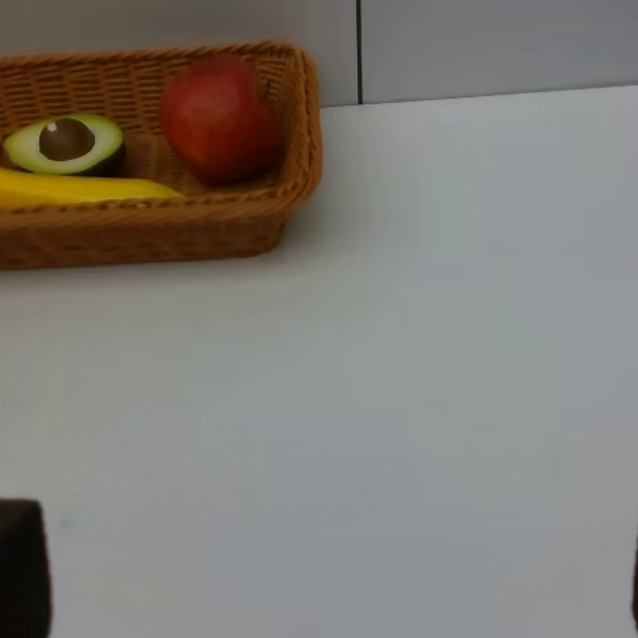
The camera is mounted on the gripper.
Would shoving the red apple leftward bring it closer to the middle of the picture?
Answer: no
If the red apple were knocked straight sideways toward the closer of the photo's left and right edges, which edge would it head for, left or right?
Answer: left
